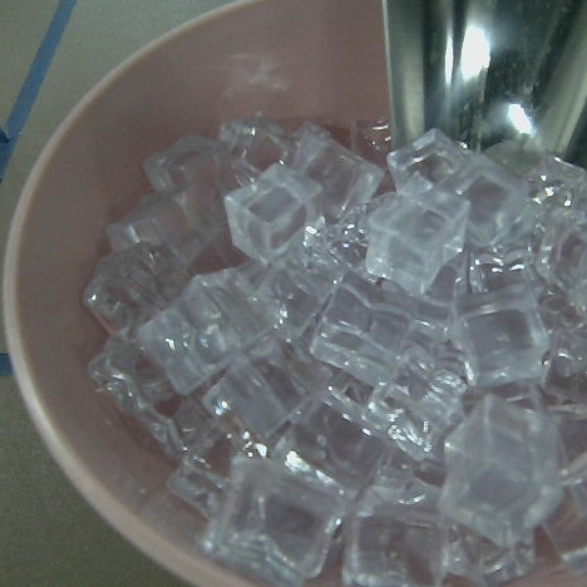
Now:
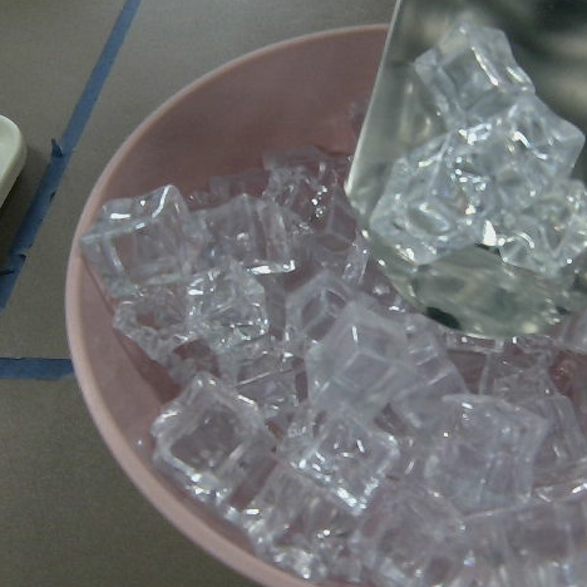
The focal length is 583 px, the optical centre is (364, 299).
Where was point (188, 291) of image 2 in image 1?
moved
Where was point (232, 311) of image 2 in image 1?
moved
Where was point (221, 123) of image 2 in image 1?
[156, 85]
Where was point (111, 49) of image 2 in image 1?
[56, 27]
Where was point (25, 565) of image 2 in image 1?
out of view
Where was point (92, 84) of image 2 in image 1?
[37, 65]
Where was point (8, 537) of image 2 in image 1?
out of view
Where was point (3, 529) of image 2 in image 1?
out of view
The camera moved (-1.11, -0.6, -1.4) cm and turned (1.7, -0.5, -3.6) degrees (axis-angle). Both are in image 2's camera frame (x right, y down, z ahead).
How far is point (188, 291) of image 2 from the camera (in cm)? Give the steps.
Match in image 1: it moved, so can't triangulate
Depth ≈ 17.8 cm
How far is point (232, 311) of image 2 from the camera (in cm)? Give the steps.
Match in image 1: it moved, so can't triangulate
Depth ≈ 18.1 cm
